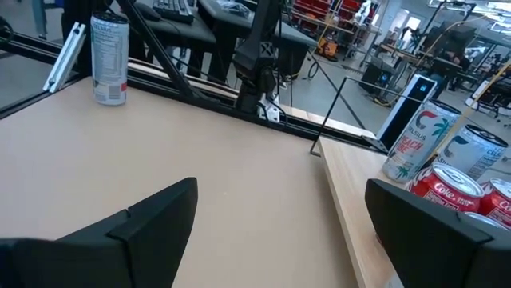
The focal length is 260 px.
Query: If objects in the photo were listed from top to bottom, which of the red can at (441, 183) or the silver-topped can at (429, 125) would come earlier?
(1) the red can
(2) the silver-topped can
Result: 2
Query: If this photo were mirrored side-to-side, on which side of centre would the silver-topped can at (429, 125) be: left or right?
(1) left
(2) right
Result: 1
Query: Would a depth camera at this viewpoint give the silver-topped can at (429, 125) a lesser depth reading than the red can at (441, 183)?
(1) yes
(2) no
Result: 2
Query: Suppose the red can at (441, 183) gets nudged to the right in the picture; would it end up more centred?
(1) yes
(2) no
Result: 2
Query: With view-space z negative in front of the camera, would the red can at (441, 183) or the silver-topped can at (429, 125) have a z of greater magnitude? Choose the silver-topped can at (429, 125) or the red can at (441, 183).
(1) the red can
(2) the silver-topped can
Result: 2
